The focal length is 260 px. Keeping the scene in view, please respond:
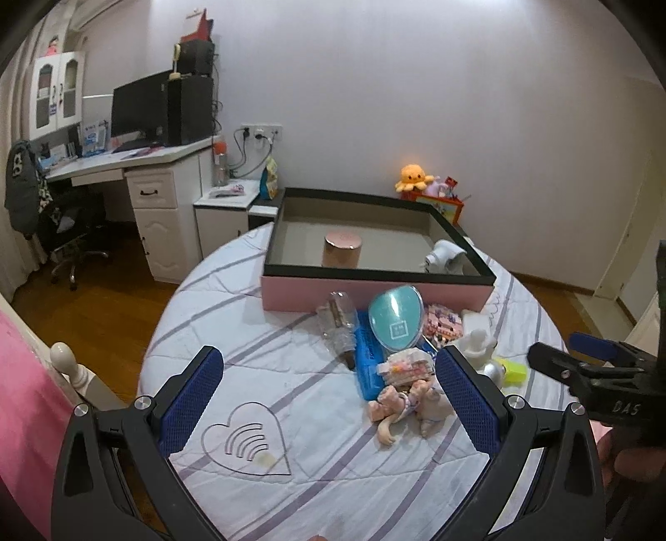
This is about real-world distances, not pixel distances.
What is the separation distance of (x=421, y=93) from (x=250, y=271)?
1401 mm

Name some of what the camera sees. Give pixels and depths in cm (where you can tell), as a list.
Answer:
- pink doll (406, 402): 17.1 cm
- white plug (446, 255): 32.7 cm
- monitor (137, 108): 98.3 cm
- teal oval case (396, 318): 22.9 cm
- rose-gold jar (342, 249): 29.0 cm
- clear bottle (338, 323)

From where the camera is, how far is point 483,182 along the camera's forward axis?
1.34 meters

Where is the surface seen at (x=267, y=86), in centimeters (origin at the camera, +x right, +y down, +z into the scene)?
(-32.7, -103.4, 111.3)

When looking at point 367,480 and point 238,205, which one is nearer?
point 367,480

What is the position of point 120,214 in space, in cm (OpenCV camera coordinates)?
(-173.4, -49.3, 159.0)

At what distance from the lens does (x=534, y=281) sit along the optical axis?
1.73 meters

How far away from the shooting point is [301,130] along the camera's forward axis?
4.164ft

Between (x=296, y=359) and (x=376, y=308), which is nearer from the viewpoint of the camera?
(x=296, y=359)

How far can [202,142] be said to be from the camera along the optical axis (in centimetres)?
108.6

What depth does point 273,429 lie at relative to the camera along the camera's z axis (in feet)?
0.54

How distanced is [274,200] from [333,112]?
594mm

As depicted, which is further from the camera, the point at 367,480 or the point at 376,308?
the point at 376,308

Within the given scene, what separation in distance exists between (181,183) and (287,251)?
0.96 metres

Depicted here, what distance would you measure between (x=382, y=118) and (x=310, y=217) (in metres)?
1.11

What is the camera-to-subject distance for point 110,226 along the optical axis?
1.60 metres

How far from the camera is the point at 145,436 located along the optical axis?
0.05 metres

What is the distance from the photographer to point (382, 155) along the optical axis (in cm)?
133.1
